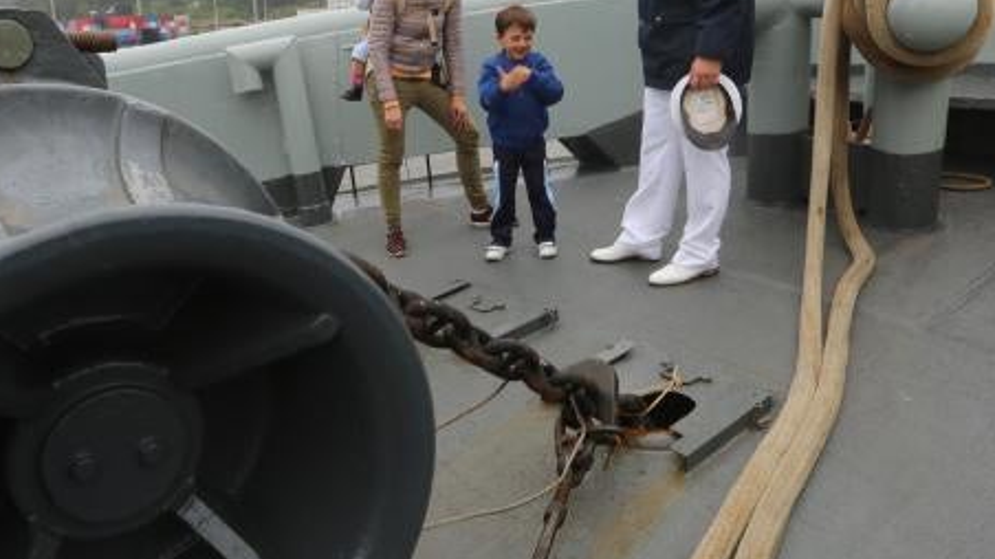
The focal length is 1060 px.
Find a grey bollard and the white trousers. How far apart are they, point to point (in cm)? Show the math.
Grey bollard: at (905, 97), depth ≈ 381.0 cm
White trousers: at (665, 181), depth ≈ 412.5 cm
Gap across the image ≈ 84.2 cm
Depth gap = 412.5 - 381.0 = 31.5 cm
Straight-line distance = √(gap across the image² + depth gap²) = √(84.2² + 31.5²) = 89.9 cm
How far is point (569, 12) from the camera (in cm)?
559.6
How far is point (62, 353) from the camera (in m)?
1.605
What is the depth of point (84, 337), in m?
1.602
